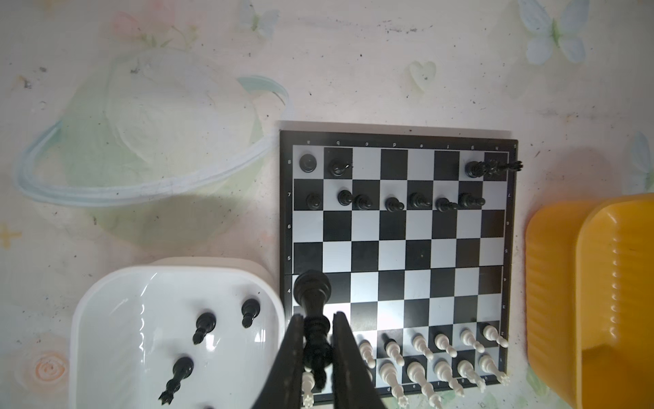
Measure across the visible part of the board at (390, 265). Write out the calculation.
Real size ≈ 27.8 cm
Edges: (280, 261), (510, 270)
Apparent size = √((510 − 280)² + (270 − 261)²) = 230 px
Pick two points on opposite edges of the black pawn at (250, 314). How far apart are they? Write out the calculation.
Real size ≈ 2.7 cm
Edges: (250, 298), (250, 325)
Apparent size = 325 − 298 = 27 px
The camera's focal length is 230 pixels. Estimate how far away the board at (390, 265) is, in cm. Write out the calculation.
Distance = focal length × real size / apparent size = 230 × 27.8 / 230 = 27.8 cm
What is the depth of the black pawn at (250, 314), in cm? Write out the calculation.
Distance = focal length × real size / apparent size = 230 × 2.7 / 27 = 23.0 cm
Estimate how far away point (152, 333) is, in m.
0.244
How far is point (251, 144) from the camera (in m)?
0.250
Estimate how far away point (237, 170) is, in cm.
25.0
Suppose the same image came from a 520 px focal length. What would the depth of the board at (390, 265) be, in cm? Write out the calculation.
Distance = focal length × real size / apparent size = 520 × 27.8 / 230 = 62.9 cm
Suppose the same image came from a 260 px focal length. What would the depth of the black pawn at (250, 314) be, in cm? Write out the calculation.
Distance = focal length × real size / apparent size = 260 × 2.7 / 27 = 26.0 cm
